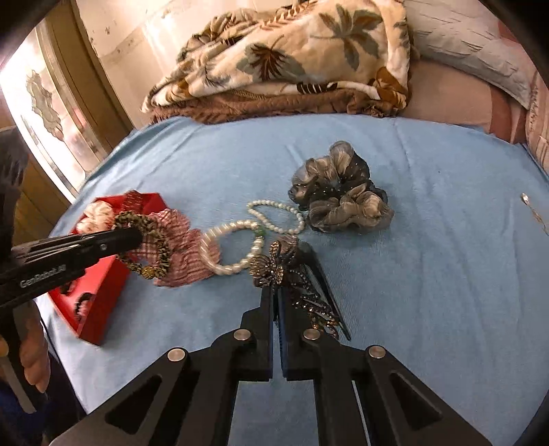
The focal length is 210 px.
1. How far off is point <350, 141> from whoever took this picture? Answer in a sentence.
The range from the camera to point <350, 141> is 302 millimeters.
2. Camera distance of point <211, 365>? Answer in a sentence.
Seen from the camera, point <211, 365> lies at a depth of 59 millimeters.
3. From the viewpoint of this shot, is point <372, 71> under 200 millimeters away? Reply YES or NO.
NO
